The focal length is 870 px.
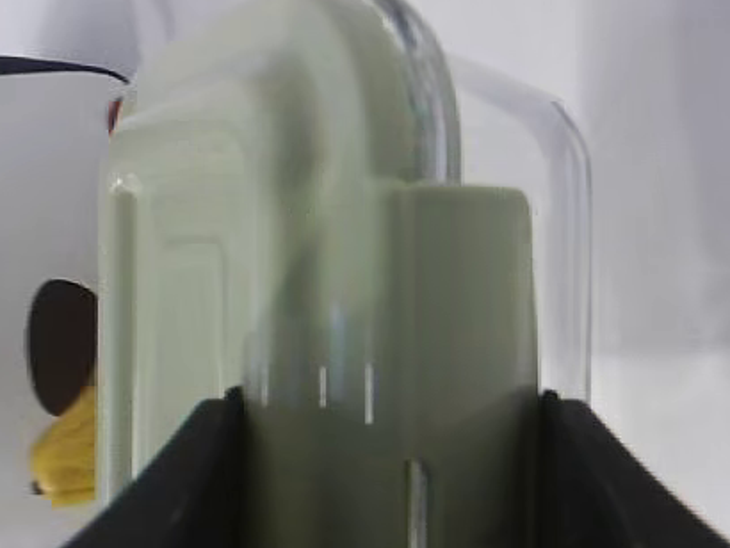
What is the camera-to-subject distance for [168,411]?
0.14 meters

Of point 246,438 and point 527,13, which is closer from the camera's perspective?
point 246,438

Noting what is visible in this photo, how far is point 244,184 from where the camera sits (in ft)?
0.37

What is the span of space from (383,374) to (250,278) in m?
0.03

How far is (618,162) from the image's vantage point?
0.22 metres

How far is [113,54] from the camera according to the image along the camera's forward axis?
418mm

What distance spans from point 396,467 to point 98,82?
332 mm

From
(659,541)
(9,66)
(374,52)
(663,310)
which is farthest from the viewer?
(9,66)

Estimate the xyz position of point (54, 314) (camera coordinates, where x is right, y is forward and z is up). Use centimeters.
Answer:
(-12.1, 34.8, -1.6)

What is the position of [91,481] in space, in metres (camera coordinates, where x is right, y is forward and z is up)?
(-0.086, 0.282, -0.066)

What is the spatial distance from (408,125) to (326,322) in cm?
2.5

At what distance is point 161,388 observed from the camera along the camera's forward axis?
5.66 inches

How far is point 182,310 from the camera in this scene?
0.14 metres

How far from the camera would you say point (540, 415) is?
0.358 ft

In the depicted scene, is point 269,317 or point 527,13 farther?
point 527,13

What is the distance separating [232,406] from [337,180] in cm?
3.2

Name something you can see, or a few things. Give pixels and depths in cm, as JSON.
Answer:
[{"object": "lunch box", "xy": [340, 230], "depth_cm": 10.0}]

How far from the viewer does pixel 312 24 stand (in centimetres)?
11.1
